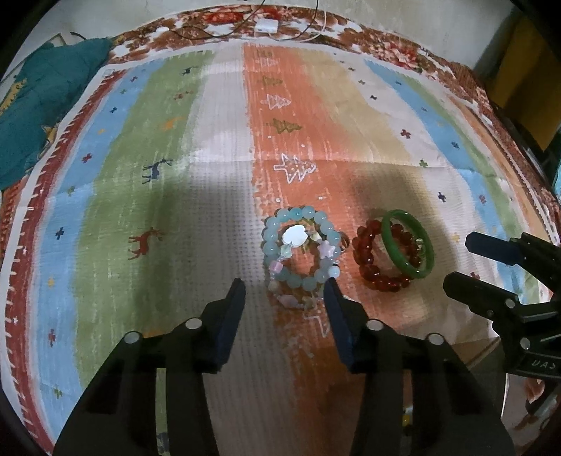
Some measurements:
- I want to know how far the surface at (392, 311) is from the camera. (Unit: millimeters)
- It's 159 millimeters away.
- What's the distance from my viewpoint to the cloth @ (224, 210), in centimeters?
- Somewhere near 17.9 centimeters.
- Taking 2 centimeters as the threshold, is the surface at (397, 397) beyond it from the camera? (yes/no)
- Yes
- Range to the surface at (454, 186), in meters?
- About 0.242 meters from the camera.
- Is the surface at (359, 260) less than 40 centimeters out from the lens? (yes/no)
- Yes
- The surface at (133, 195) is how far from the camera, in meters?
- The surface at (133, 195) sits about 0.171 meters away.
